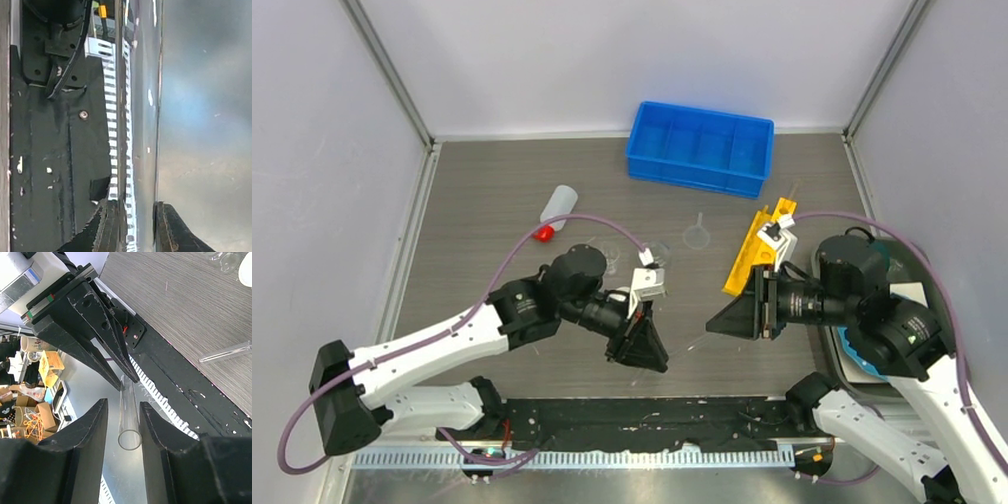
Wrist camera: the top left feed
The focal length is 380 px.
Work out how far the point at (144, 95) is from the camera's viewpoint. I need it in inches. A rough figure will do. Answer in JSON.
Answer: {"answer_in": 5}
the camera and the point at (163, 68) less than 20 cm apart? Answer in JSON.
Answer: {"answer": false}
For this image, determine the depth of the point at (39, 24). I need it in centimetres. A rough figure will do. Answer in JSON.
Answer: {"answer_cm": 42}
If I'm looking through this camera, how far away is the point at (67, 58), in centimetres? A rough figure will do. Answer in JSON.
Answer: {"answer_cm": 42}
